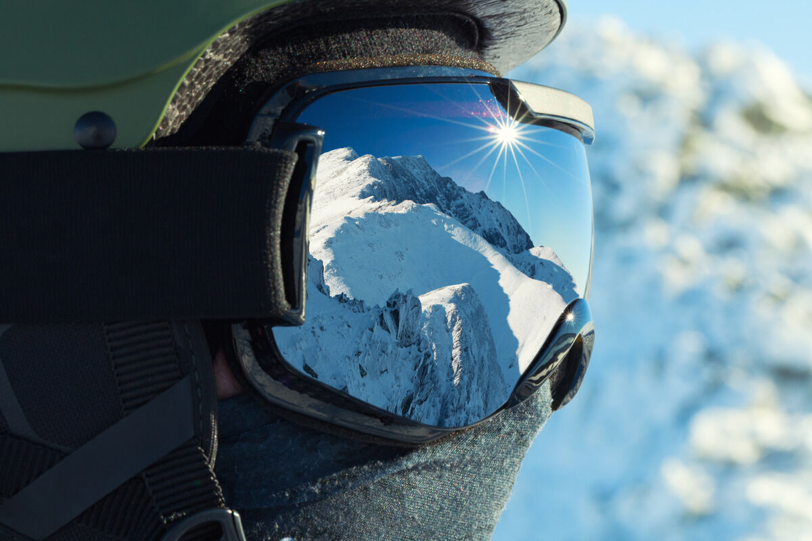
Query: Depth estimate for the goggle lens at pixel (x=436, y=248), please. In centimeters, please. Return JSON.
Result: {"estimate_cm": 34.7}
